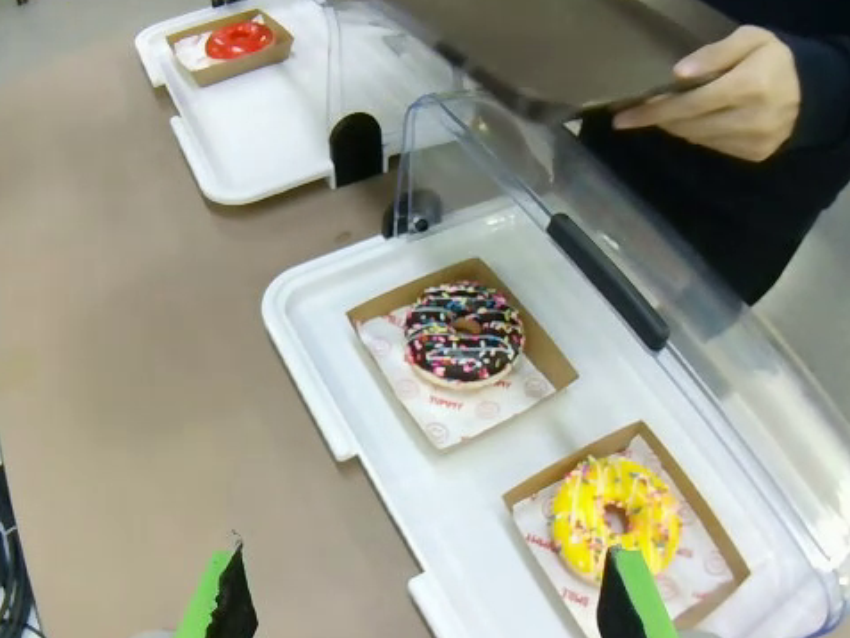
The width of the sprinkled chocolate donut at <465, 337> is 91 millimetres.
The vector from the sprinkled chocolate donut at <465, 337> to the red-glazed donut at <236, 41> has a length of 539 millimetres.
